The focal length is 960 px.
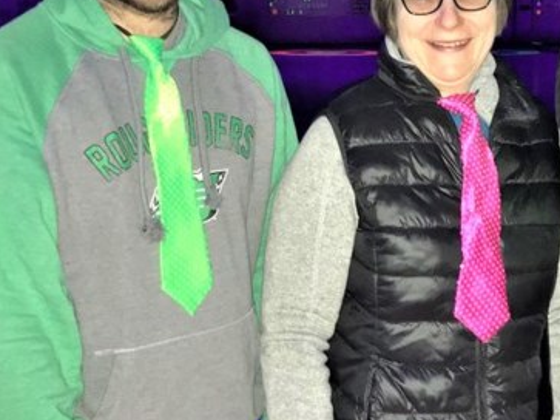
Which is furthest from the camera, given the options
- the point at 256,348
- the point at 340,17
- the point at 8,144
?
the point at 340,17

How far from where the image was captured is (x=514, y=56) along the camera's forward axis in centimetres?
1437

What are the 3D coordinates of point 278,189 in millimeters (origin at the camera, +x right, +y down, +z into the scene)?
(-3, -38, 1776)

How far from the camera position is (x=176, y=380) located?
1751 millimetres

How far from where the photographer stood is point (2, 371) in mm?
1565

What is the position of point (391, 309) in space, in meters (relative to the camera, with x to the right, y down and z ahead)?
(0.20, 0.18, 1.71)

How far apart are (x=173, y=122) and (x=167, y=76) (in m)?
0.10

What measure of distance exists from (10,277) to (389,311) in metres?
0.65

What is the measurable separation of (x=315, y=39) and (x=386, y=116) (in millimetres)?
16070

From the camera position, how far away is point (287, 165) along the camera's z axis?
1.80 m

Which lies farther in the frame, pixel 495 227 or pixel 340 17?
pixel 340 17

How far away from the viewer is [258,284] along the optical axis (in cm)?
190

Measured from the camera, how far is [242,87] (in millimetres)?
1882

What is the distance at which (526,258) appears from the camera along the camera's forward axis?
5.69ft

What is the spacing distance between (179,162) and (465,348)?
607mm

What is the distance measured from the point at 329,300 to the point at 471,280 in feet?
0.83

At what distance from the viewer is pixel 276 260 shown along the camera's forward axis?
5.64 ft

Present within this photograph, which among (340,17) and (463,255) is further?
(340,17)

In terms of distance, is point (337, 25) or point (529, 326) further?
point (337, 25)

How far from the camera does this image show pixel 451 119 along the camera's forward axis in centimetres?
173

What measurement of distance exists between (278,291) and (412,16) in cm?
56

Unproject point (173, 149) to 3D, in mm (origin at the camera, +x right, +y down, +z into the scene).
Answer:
(-189, -108, 1710)

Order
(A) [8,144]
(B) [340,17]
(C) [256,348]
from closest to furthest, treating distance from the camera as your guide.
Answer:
(A) [8,144] → (C) [256,348] → (B) [340,17]
